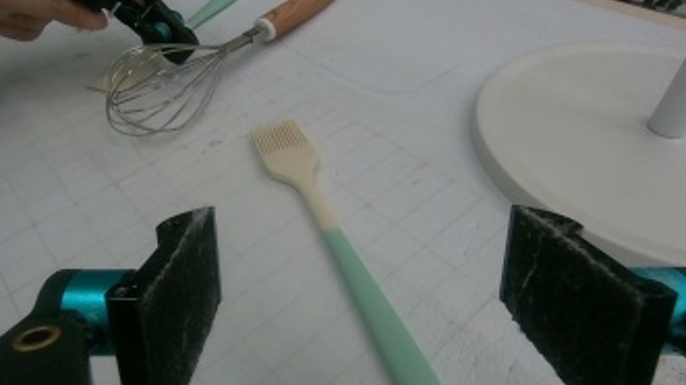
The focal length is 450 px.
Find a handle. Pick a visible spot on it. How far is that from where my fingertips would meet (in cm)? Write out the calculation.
Where the fingertips would meet: pixel (351, 244), depth ≈ 11.2 cm
Handle: pixel (343, 251), depth ≈ 21.9 cm
Forward = object depth - fingertip depth = 21.9 - 11.2 = 10.7 cm
Right of the fingertips ≈ 0.4 cm
Down from the fingertips ≈ 1.0 cm
Distance = sqrt(forward^2 + right^2 + down^2) = sqrt(10.7^2 + 0.4^2 + 1.0^2) = 10.8 cm
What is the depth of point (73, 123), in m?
0.313
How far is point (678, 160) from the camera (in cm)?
23.4
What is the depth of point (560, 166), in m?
0.238
